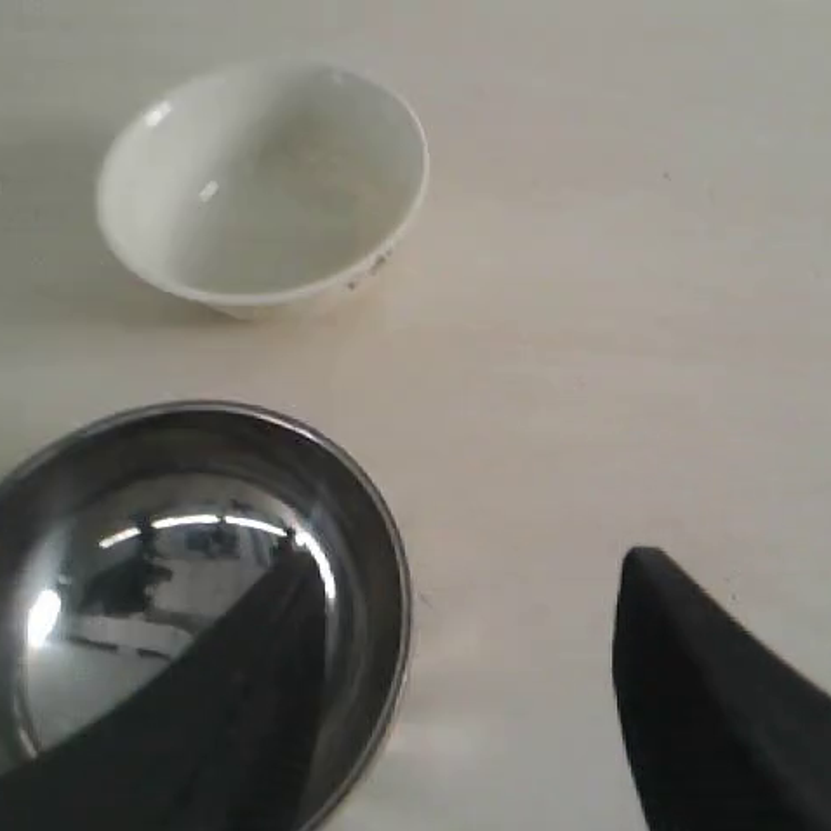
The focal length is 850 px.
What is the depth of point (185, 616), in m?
0.263
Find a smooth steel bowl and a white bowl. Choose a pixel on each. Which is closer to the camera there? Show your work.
Smooth steel bowl: pixel (131, 534), depth ≈ 26.4 cm
White bowl: pixel (265, 186), depth ≈ 40.2 cm
Comparison: 26.4 < 40.2
Answer: smooth steel bowl
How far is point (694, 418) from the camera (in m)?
0.336
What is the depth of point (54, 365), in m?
0.355
